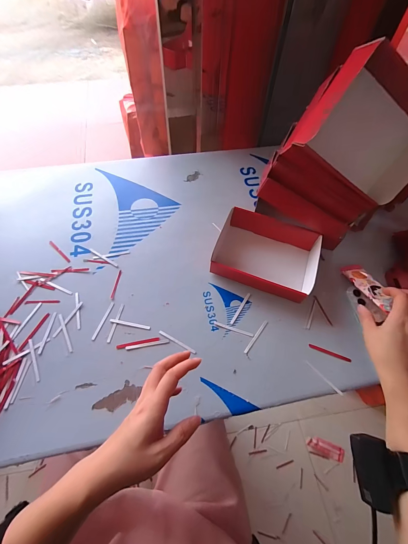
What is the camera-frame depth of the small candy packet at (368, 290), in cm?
44.7
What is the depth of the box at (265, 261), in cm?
47.7
